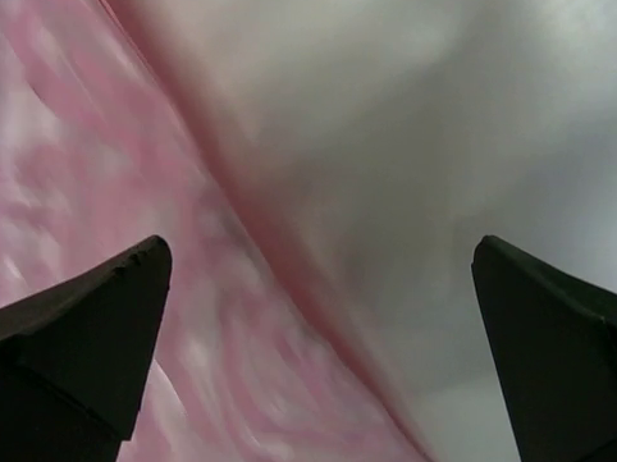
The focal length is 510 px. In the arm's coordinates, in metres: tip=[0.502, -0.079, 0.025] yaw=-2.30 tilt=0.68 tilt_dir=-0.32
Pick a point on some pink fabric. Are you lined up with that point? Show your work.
Pink fabric: pixel (55, 158)
Going straight down, the gripper lands at: (350, 214)
Error right in the image ≈ -0.122 m
Error up in the image ≈ 0.015 m
Image right, in the arm's axes = (cos(yaw), sin(yaw)) = (cos(-2.30), sin(-2.30)) = (-0.666, -0.746)
Image up, in the arm's axes = (-sin(yaw), cos(yaw)) = (0.746, -0.666)
Move = error right × image right + error up × image up = -0.122 × (-0.666, -0.746) + 0.015 × (0.746, -0.666) = (0.092, 0.081) m
Goal = tip + move = (0.502, -0.079) + (0.092, 0.081) = (0.594, 0.002) m
Distance to move = √(0.092² + 0.081²) = 0.123 m
Lined up (within 0.02 m)? 0.123 ≥ 0.02, so no
